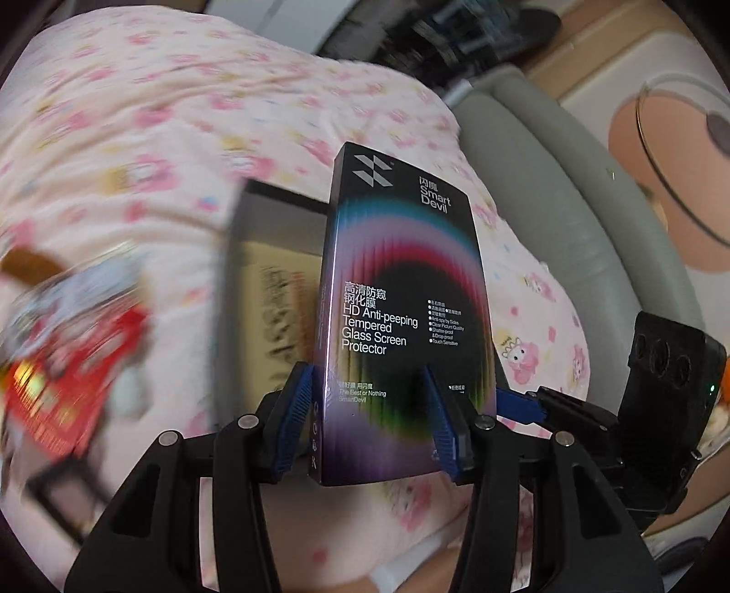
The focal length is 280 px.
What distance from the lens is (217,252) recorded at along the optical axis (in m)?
0.267

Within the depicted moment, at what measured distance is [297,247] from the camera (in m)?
0.308

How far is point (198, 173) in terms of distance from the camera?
0.946ft

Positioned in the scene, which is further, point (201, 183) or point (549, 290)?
point (549, 290)

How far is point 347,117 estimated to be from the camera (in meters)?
0.587

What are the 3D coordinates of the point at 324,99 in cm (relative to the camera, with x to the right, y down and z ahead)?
(-9.9, -52.3, 59.2)

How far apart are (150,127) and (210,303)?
0.301 m

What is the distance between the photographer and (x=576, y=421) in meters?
0.124

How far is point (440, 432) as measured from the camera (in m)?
0.086

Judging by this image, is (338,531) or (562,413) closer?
(562,413)

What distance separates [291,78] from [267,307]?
681 millimetres

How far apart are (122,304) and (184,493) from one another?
0.633 feet

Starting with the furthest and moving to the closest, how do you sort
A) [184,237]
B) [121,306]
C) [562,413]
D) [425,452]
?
[184,237] → [121,306] → [562,413] → [425,452]

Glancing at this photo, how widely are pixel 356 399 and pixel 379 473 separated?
34 mm

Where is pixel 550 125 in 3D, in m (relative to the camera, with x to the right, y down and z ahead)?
(0.711, -0.662, 0.732)

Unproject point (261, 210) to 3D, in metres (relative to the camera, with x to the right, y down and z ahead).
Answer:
(-0.097, -0.087, 0.249)

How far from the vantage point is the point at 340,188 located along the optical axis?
0.134 meters

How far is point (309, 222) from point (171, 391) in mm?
209

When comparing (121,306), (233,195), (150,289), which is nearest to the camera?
(121,306)

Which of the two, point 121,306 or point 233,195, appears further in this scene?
point 233,195

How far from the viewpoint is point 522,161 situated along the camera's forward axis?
0.787 meters

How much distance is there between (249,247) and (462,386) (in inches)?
9.83

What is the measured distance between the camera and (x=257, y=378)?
8.65 inches
